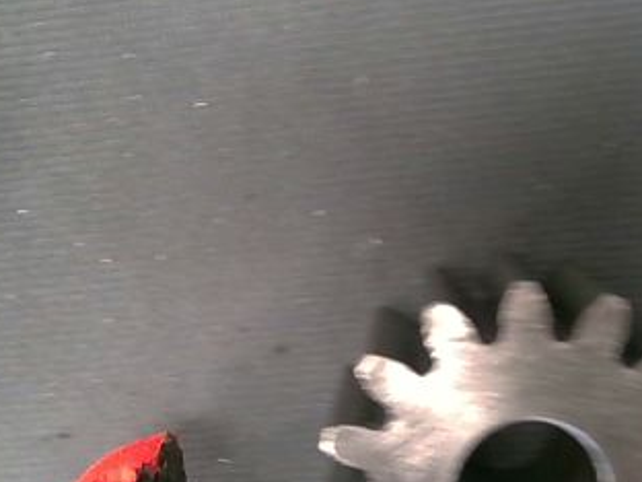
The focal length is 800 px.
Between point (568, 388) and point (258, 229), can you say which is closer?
point (568, 388)

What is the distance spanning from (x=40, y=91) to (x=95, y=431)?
4.3 centimetres

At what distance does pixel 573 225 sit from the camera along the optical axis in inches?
3.76

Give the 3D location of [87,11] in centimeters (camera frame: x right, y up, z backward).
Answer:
(-2.8, 2.8, -10.0)

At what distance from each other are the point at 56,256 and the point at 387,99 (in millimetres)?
46

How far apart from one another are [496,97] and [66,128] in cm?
5.3

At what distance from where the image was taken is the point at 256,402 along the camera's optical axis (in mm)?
102

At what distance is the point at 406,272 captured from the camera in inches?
3.87

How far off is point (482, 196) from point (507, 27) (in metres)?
0.020

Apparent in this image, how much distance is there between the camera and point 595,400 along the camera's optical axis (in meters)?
0.072

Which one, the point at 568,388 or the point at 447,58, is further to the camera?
the point at 447,58

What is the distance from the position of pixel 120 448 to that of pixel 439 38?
65 millimetres

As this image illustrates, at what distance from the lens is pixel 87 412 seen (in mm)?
105

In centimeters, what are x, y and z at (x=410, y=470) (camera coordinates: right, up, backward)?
(0.9, -2.2, -7.5)

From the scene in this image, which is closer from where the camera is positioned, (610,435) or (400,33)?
(610,435)

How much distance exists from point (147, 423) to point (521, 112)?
0.061m

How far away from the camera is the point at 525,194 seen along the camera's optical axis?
0.314 ft

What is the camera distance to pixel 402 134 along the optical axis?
9.7 cm

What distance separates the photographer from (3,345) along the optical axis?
0.344 feet

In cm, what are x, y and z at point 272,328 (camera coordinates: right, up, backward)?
(-0.6, -1.1, -10.1)

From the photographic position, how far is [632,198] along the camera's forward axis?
0.094m
